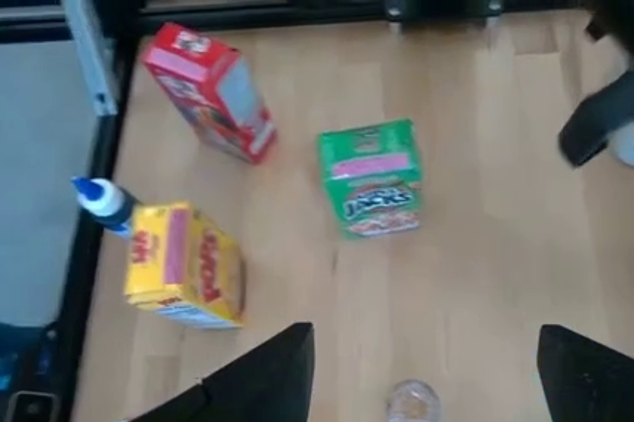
Swinging the camera left or right would put the red carton near (199, 68) farther from the centre of view. Which is it?
right

Which gripper side, left or right, should face the blue-capped bottle near (107, 200) for a sideways push, as the camera sees it?
left

